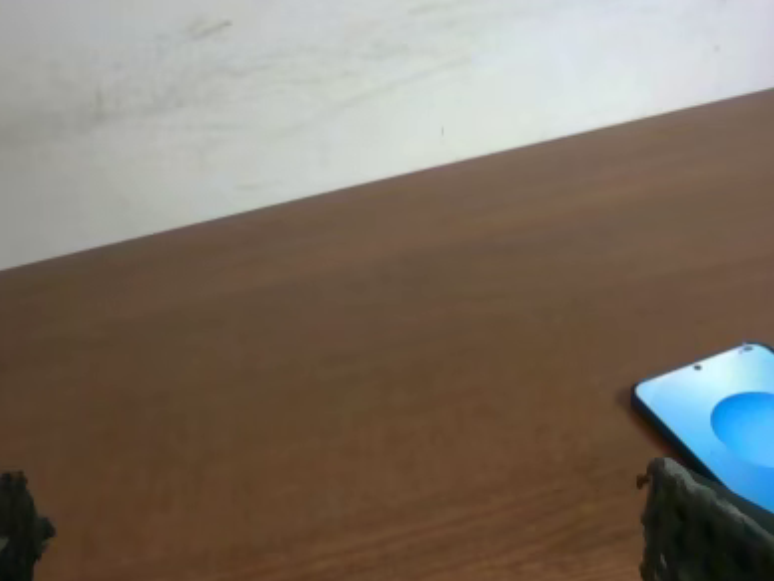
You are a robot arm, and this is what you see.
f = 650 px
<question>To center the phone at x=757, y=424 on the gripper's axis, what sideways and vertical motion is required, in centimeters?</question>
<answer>18.4 centimeters to the right and 11.3 centimeters down</answer>
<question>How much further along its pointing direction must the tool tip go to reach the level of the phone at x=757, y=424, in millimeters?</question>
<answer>157 millimeters</answer>
